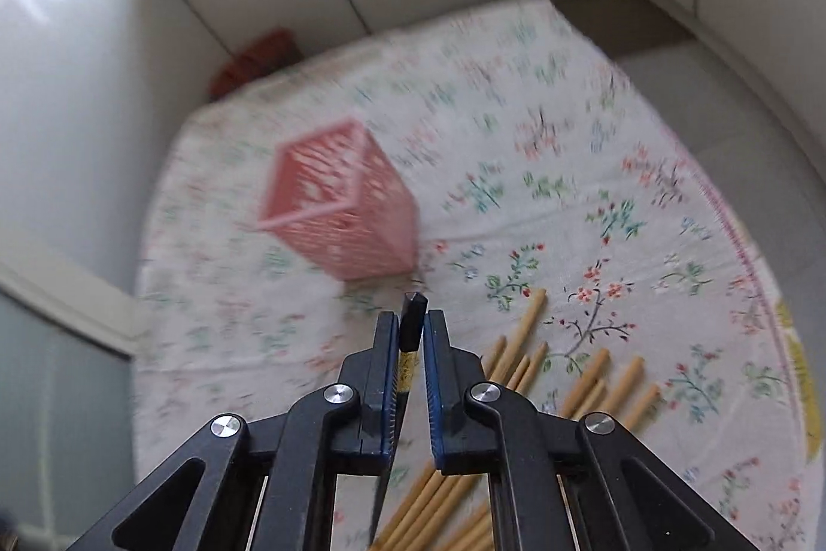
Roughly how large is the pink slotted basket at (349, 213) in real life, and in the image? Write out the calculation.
Actual size ≈ 11.4 cm
Edges: (305, 135), (362, 277)
Size in the image = √((362 - 305)² + (277 - 135)²) = 153 px
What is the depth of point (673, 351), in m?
0.168
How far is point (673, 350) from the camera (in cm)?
16.9
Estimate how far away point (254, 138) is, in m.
0.469
